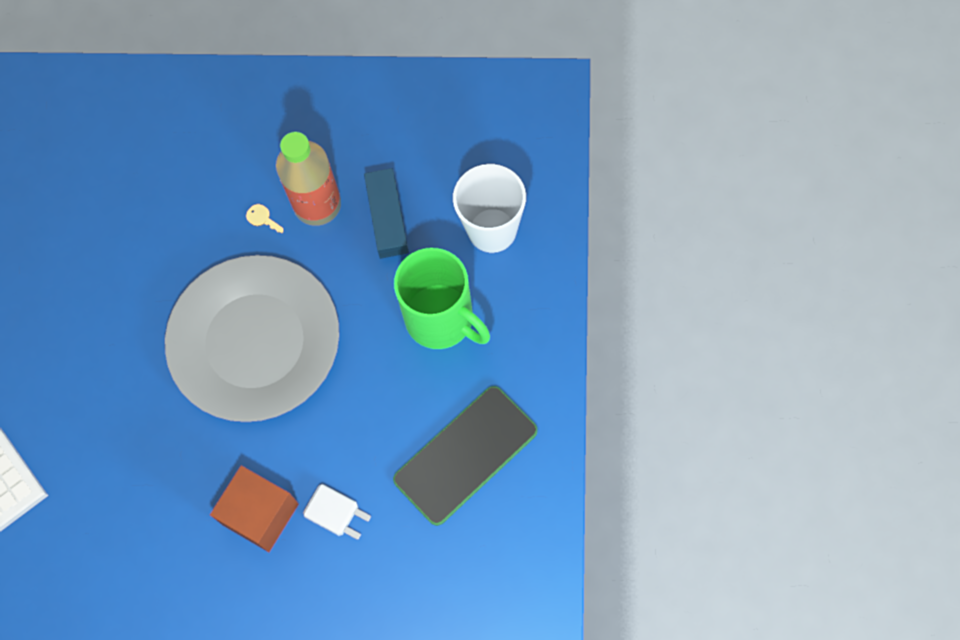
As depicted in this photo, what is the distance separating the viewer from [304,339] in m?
1.50

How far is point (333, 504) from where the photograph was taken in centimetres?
142.7

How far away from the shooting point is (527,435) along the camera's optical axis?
1.45m

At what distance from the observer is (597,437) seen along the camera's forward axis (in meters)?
2.20

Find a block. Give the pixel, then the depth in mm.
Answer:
(386, 213), 1525 mm

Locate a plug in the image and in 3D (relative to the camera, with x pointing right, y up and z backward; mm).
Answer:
[333, 511], at (-157, -205, -1424)

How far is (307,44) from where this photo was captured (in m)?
2.47

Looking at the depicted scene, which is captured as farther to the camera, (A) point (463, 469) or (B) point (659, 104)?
(B) point (659, 104)

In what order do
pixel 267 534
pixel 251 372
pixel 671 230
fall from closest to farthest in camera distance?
pixel 267 534 → pixel 251 372 → pixel 671 230

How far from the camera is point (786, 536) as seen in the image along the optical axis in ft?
6.99

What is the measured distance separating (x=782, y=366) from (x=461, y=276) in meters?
0.95

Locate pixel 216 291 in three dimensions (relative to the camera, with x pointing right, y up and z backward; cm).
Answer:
(-30.1, 3.3, -152.0)

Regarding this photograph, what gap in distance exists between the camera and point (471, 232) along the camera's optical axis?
147.5 cm

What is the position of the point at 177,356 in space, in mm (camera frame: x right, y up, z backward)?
(-339, -41, -1492)

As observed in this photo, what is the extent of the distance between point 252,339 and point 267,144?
24.7 cm

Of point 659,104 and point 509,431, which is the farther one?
point 659,104

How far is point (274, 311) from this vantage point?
151.6cm

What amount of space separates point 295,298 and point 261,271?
0.168 ft

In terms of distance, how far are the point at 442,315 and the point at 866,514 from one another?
1042mm
